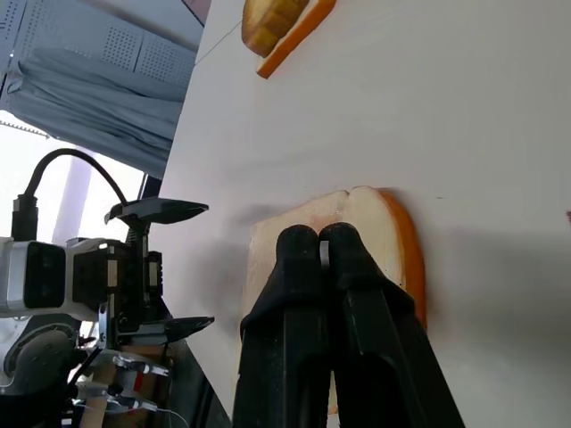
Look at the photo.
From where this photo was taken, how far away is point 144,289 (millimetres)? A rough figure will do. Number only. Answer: 262
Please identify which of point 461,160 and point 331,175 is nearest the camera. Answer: point 461,160
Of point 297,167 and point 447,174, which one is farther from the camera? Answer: point 297,167
